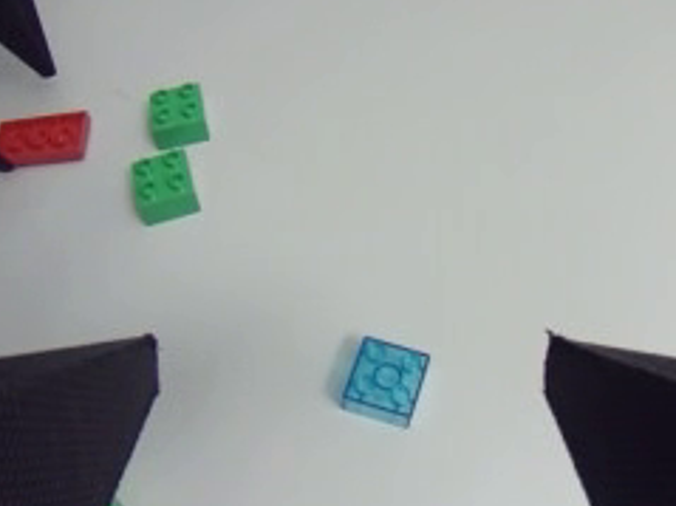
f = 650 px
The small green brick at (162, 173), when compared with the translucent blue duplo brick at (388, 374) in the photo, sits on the left.
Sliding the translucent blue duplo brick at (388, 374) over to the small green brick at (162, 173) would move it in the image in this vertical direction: up.
